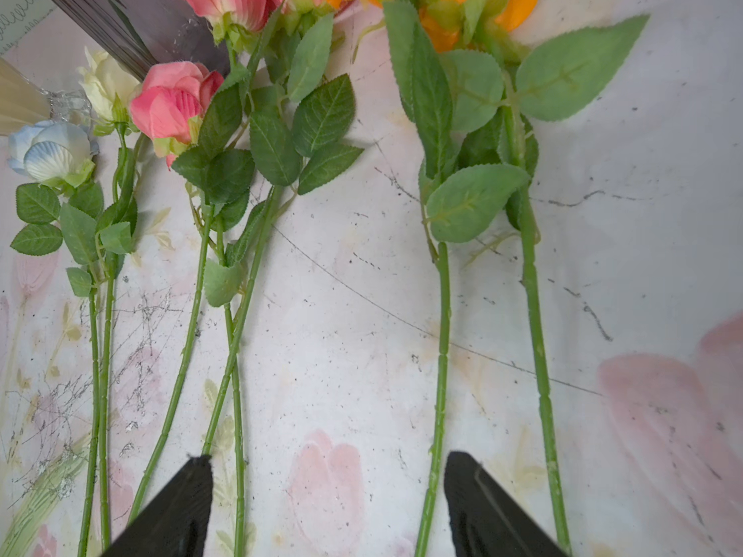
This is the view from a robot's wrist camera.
**Along the tool's pointing axis, how far past the tip is the orange rose stem seen at (x=441, y=247), in cm? Just the number.**
10.6

**In a straight line, how far is the leafy flower stem seen at (x=275, y=190) from the fingertips, in cm? Just the number.**
18.9

**which direction should the robot hand go, and how much, to face the orange rose stem seen at (x=441, y=247) straight on
Measure in cm. Just the number. Count right and up as positive.**
6.0, 2.3

